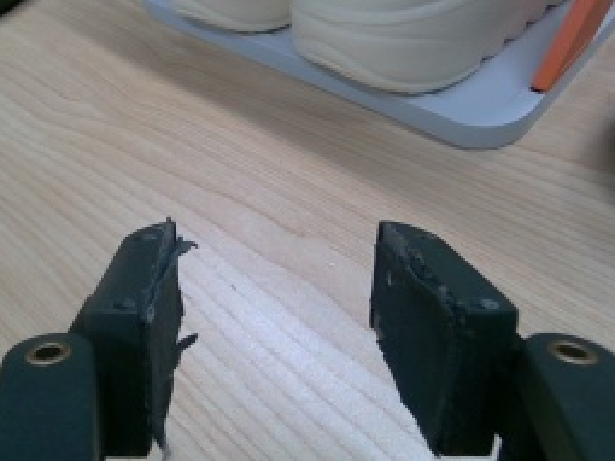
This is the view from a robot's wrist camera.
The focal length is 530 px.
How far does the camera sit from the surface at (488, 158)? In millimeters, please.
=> About 223 millimeters.
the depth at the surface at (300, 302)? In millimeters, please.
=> Its depth is about 190 millimeters.
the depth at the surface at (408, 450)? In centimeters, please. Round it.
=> The surface at (408, 450) sits about 16 centimeters away.
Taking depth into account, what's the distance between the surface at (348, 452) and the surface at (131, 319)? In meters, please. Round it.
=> roughly 0.11 meters
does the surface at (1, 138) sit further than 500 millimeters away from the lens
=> nope
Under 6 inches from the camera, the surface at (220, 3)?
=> nope
